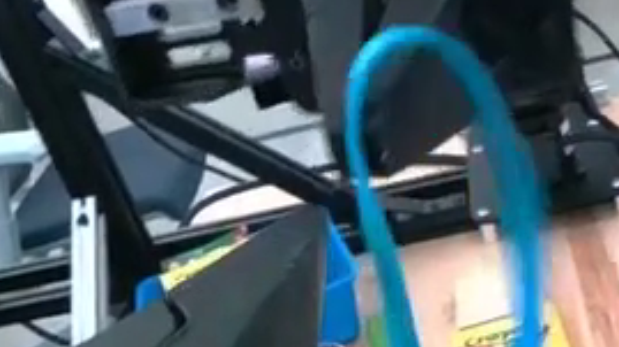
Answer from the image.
(1) Am I right that the spot at x=148, y=5 is closer to the camera than the spot at x=396, y=210, or not? Return a boolean.
Solution: True
(2) Am I right that the spot at x=245, y=205 is closer to the camera than the spot at x=406, y=270, or not? Return a boolean.
Solution: False
(3) Am I right that the spot at x=70, y=54 is closer to the camera than the spot at x=192, y=325, or not? Return a boolean.
Solution: False
(4) How far does the spot at x=484, y=51 lie from the point of view of this shot, in cm?
Solution: 16.1 centimeters.
(5) how far apart the spot at x=148, y=5 and the spot at x=192, y=325
Give it in cm.
Solution: 14.9 centimeters.
(6) Estimate the true distance between the spot at x=406, y=270 and the spot at x=245, y=205. Give it in cm.
Solution: 22.4 centimeters.
